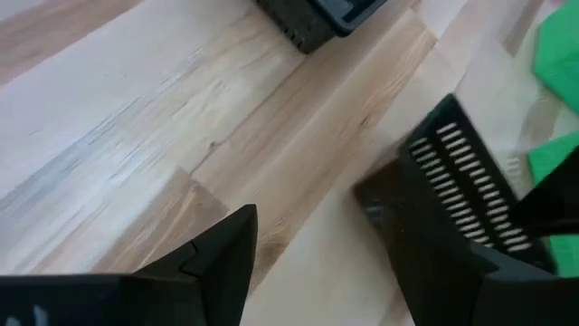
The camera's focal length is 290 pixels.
Going by depth from the camera, is the surface at (x=198, y=165) the nearer one relative to the surface at (x=499, y=81)? Yes or no?
yes
what is distance of the surface at (x=122, y=199) to the camera
Give it in cm. Tell me briefly.
That's 16.2 cm.
From the camera's point of view, is the surface at (x=46, y=264) or the surface at (x=102, y=19) farther away? Tell me briefly.
Looks like the surface at (x=102, y=19).
Seen from the camera, which is farther off, the surface at (x=67, y=266) or the surface at (x=364, y=171)? Tell me briefly.
Looks like the surface at (x=364, y=171).
